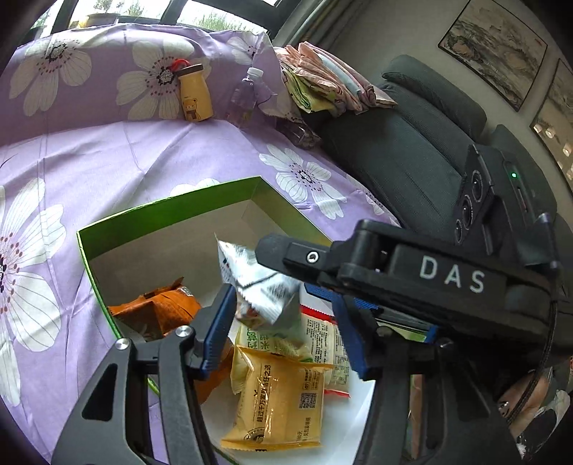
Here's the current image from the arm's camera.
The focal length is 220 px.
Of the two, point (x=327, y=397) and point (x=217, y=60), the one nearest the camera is point (x=327, y=397).
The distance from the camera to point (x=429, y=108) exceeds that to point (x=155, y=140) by 38.9 cm.
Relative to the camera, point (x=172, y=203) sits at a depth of 16.6 cm.
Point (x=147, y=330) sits 11.3 cm from the camera.
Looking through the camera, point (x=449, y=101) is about 64.0 cm away.
